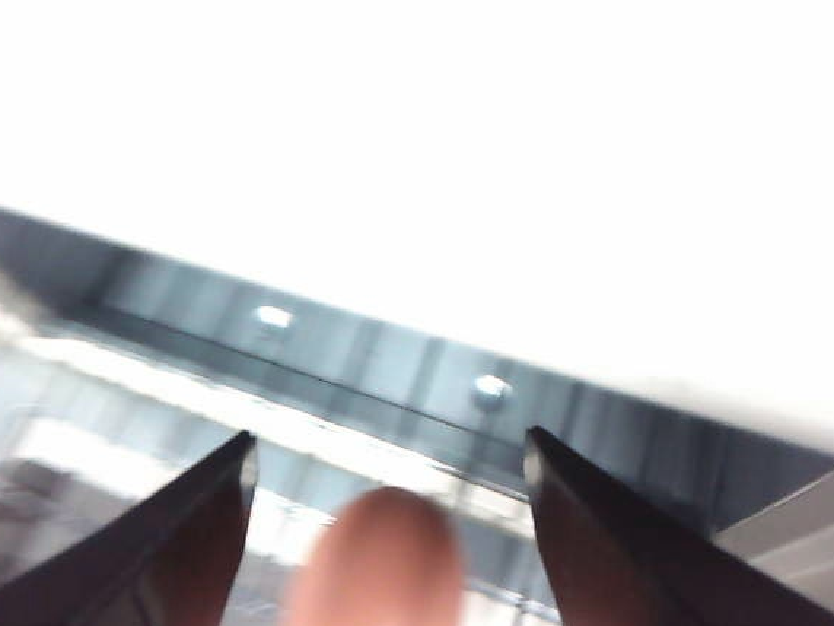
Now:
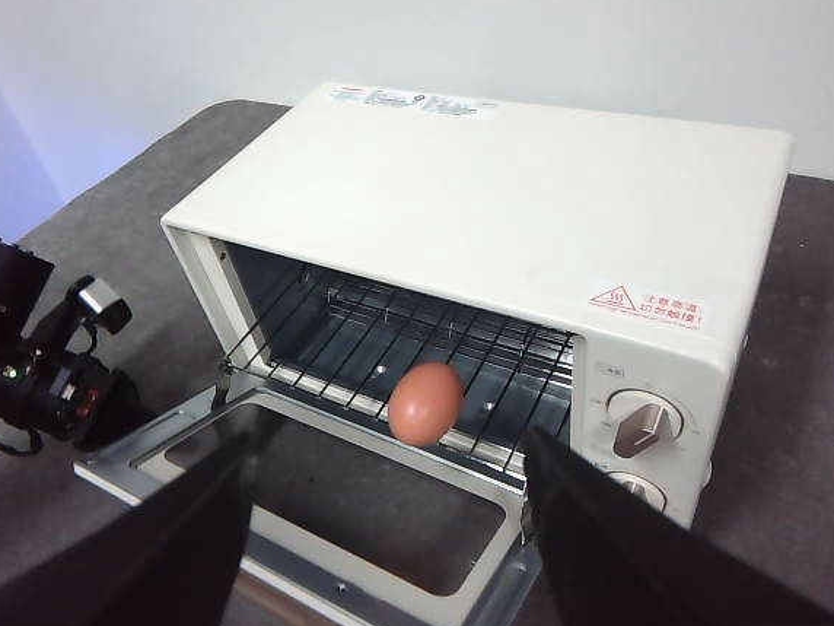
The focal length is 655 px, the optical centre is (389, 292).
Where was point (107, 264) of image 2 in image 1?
out of view
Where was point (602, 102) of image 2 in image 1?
out of view
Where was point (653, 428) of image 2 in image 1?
out of view
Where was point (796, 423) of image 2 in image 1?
out of view
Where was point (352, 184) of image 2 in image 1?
out of view
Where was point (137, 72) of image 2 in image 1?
out of view
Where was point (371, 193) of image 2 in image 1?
out of view
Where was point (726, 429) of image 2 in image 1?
out of view
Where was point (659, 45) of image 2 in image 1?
out of view
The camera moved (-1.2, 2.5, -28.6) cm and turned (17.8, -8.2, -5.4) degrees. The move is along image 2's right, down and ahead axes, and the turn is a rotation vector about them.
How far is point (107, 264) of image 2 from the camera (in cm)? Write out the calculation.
Match in image 1: out of view, so can't triangulate
Depth by eye ~ 78.5 cm
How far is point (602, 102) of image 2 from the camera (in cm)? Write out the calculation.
Match in image 1: out of view, so can't triangulate
Depth by eye ~ 72.1 cm
